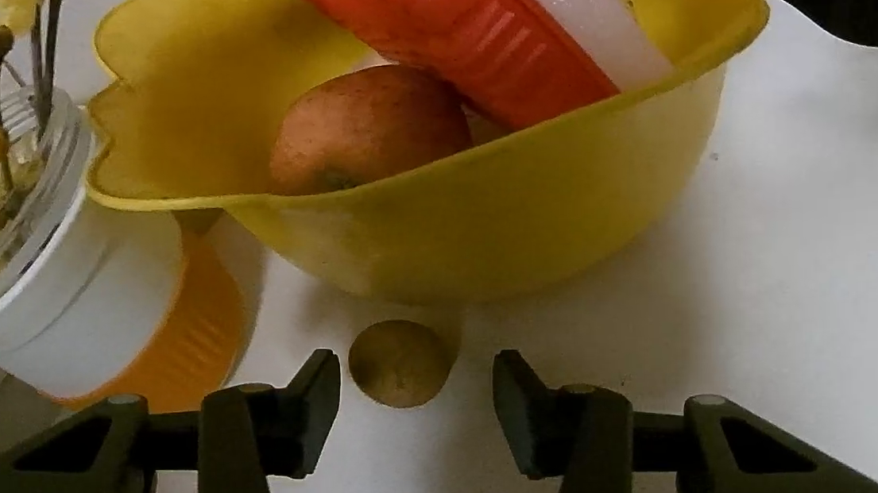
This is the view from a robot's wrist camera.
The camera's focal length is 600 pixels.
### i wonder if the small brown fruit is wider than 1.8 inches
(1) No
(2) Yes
1

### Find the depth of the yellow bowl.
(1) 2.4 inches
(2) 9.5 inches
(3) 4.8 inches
3

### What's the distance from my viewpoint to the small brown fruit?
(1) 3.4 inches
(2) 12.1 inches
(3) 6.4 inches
3

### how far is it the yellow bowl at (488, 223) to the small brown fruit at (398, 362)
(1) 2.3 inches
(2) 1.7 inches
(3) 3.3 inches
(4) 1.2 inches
1

